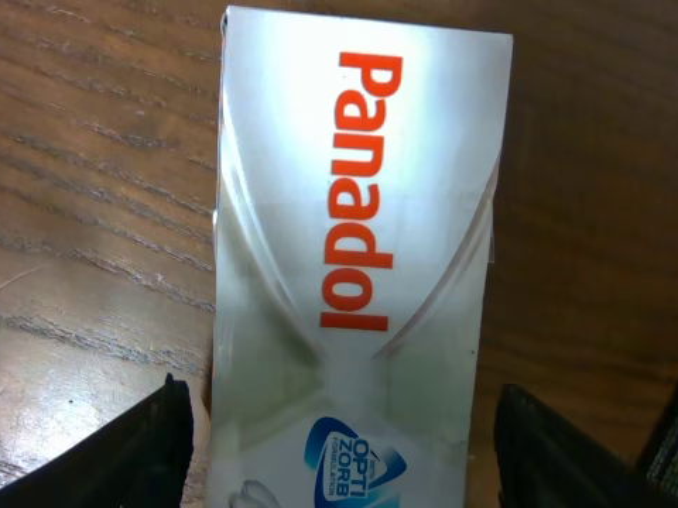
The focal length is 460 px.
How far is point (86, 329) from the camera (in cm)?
10.4
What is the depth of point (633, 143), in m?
0.117
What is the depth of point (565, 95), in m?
0.114
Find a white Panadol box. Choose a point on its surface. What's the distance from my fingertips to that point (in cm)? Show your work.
Where the fingertips would meet: at (342, 420), depth ≈ 9.5 cm
White Panadol box: at (362, 117), depth ≈ 8.0 cm
Forward = object depth - fingertip depth = 8.0 - 9.5 = -1.5 cm
Right of the fingertips ≈ 0.4 cm
Down from the fingertips ≈ -5.8 cm
Total distance = sqrt(forward^2 + right^2 + down^2) = sqrt((-1.5)^2 + 0.4^2 + (-5.8)^2) = 6.0 cm
